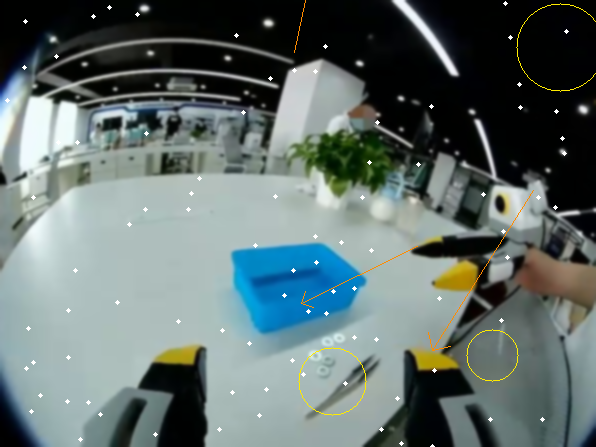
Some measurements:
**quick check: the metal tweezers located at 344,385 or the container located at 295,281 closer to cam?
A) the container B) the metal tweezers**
B

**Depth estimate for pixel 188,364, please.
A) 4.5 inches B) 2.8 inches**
B

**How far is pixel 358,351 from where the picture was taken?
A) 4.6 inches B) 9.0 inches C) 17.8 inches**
B

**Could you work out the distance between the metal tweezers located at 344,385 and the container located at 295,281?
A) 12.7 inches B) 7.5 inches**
B

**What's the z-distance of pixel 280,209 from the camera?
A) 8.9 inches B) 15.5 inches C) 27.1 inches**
C

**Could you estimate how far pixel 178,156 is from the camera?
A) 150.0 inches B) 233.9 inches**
A

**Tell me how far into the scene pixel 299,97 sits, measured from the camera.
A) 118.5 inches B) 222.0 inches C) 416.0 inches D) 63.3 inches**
A

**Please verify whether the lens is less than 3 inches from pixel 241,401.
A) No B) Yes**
A

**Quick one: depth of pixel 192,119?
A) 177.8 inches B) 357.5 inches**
A

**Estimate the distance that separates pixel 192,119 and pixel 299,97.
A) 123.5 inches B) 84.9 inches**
A

